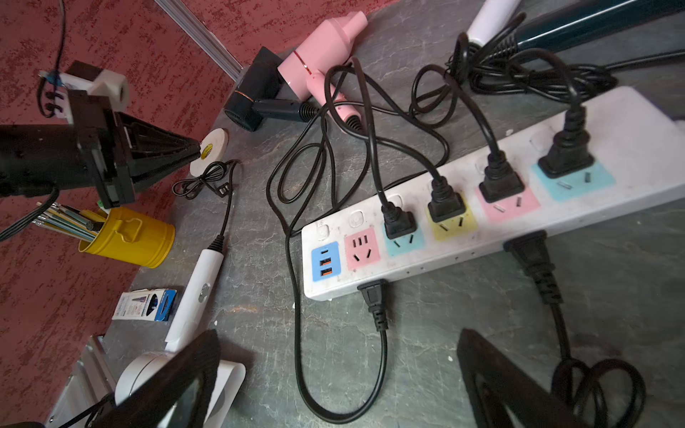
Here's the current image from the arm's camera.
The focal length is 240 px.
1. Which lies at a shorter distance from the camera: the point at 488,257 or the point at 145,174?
point at 488,257
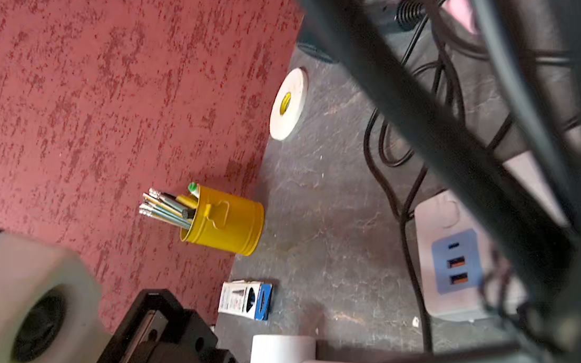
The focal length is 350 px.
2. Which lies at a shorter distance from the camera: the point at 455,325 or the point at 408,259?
point at 455,325
